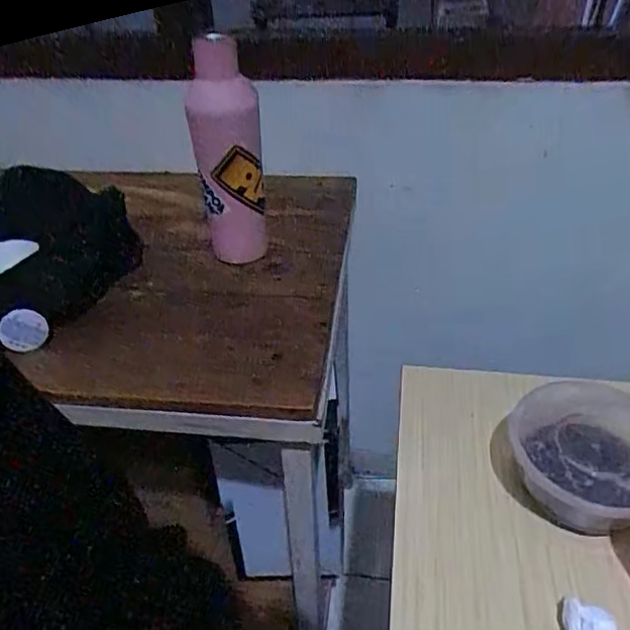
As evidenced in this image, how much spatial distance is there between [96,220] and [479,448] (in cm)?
48.5

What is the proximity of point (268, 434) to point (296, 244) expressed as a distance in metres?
0.348

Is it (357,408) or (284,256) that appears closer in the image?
(284,256)

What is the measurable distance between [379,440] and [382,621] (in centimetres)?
34.1

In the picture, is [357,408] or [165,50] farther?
[357,408]

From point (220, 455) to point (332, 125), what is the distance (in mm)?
422

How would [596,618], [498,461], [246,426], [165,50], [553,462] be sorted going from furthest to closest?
[165,50]
[246,426]
[498,461]
[553,462]
[596,618]

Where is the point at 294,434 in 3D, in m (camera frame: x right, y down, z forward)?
(-0.019, 0.107, 0.514)

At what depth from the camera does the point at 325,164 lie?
0.765 m

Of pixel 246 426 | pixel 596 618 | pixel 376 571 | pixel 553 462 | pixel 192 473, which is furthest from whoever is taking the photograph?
pixel 376 571

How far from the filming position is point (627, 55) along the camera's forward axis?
64.5 cm

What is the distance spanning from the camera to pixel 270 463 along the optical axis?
71.6 centimetres

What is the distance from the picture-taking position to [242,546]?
32.02 inches

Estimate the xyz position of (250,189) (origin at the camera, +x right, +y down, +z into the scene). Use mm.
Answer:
(-77, -150, 686)

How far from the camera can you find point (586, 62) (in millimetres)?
639

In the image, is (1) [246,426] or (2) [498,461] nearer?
(2) [498,461]

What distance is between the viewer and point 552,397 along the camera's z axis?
436 mm

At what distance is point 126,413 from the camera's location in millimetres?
527

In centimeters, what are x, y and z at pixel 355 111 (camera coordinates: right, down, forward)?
(4.2, -20.8, 58.7)

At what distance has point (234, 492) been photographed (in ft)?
2.502

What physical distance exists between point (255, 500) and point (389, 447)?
1.695 ft

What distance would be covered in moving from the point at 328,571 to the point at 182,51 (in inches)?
29.00

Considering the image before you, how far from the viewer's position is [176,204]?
835 mm
